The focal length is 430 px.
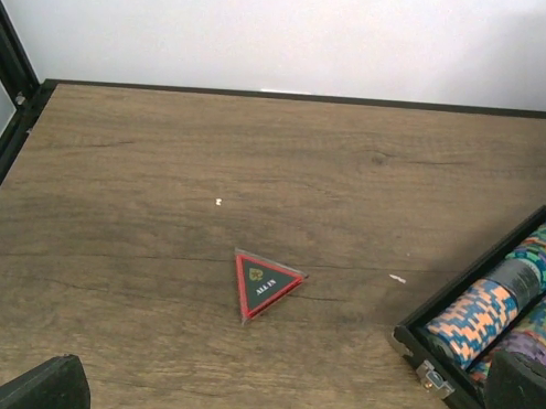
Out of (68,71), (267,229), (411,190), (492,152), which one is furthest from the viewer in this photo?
(68,71)

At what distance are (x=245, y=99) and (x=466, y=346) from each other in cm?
36.1

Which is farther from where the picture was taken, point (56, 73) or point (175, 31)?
point (56, 73)

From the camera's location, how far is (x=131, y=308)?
353 millimetres

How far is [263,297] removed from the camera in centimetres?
35.7

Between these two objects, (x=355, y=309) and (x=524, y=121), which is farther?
(x=524, y=121)

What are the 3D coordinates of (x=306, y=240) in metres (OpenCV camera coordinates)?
(0.031, 0.034, 0.400)

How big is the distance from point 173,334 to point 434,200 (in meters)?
0.282

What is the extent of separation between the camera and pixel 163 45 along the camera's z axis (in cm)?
51.4

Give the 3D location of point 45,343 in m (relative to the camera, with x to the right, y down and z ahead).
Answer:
(-0.176, 0.108, 0.332)

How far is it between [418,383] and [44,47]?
1.787ft

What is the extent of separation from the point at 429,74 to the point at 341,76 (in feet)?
0.349

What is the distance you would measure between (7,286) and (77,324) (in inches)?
2.94

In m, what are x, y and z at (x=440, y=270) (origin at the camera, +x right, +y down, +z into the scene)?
(0.152, 0.060, 0.384)

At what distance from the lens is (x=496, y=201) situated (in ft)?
1.436

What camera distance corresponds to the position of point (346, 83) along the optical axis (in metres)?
0.538

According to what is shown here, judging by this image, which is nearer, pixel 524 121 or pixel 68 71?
pixel 524 121

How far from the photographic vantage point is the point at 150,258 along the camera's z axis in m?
0.382

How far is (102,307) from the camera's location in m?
0.352

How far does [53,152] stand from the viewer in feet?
1.506

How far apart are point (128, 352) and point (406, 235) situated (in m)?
0.264

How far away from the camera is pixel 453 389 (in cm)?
28.9

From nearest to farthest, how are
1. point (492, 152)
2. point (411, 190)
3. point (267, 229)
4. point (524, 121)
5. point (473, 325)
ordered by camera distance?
point (473, 325)
point (267, 229)
point (411, 190)
point (492, 152)
point (524, 121)
